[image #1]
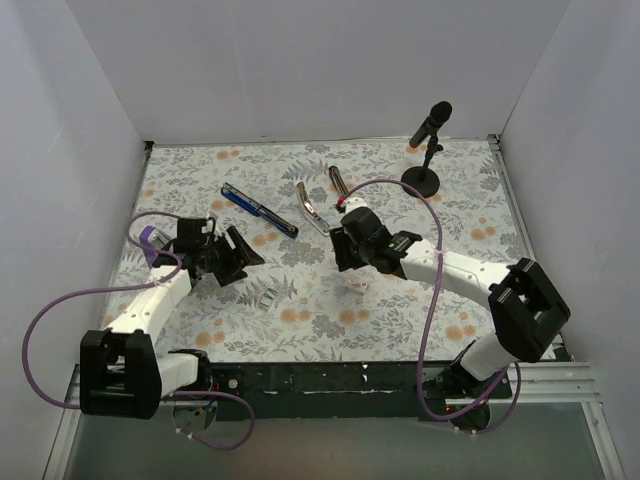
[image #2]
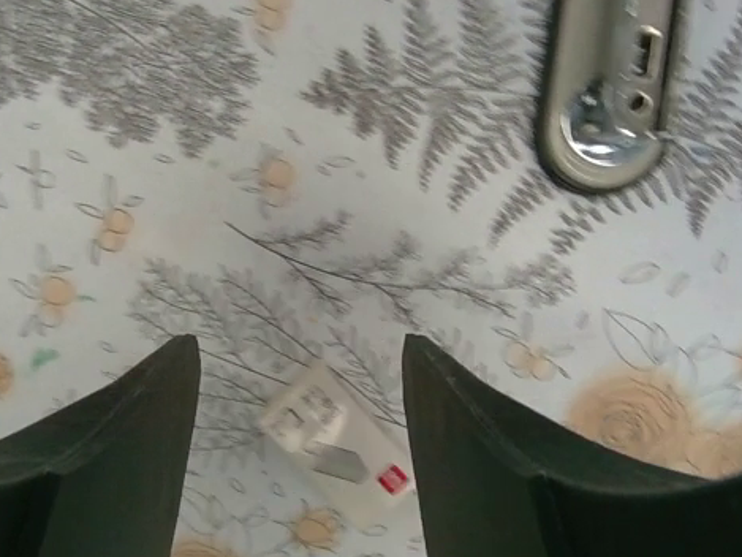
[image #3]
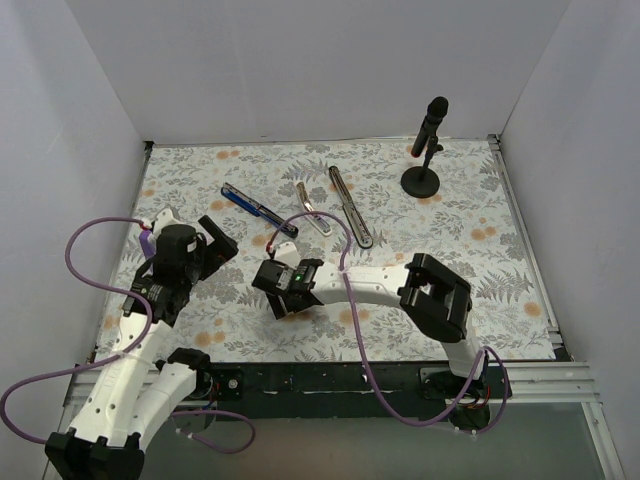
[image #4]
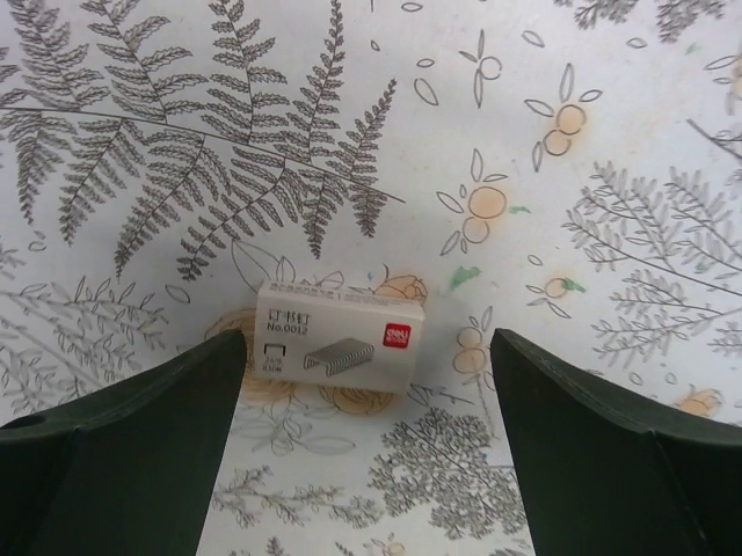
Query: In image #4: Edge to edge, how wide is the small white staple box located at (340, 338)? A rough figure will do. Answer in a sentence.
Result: The breadth of the small white staple box located at (340, 338) is about 33 mm.
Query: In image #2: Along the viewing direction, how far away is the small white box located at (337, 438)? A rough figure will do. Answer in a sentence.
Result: The small white box located at (337, 438) lies at roughly 213 mm from the camera.
